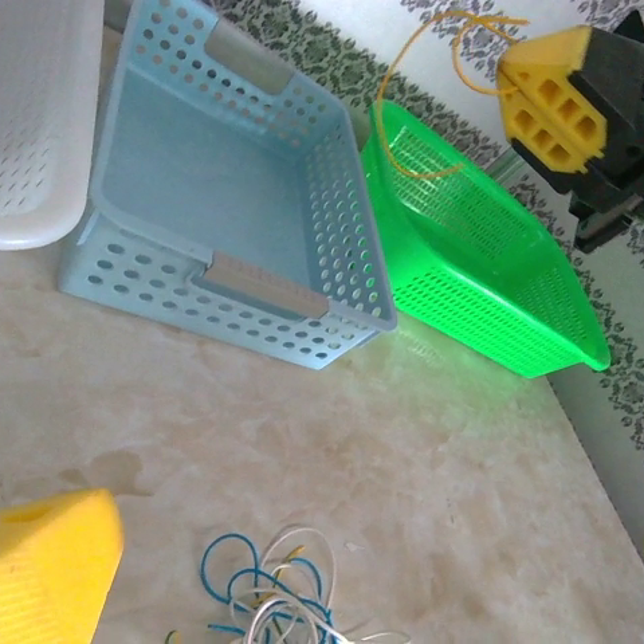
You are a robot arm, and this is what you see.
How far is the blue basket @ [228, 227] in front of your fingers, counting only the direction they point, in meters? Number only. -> 0.357
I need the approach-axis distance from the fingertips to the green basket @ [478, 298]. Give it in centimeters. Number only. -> 40.6
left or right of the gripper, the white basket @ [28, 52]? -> left
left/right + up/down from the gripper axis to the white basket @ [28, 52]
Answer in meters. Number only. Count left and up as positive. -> (0.210, 0.082)
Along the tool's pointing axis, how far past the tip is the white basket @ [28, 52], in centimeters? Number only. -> 27.8
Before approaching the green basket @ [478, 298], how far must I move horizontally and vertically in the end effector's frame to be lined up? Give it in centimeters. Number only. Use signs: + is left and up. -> (-9.3, -12.9)
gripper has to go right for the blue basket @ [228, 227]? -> no
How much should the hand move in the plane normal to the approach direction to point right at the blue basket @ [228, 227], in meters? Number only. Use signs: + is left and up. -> (0.127, -0.046)
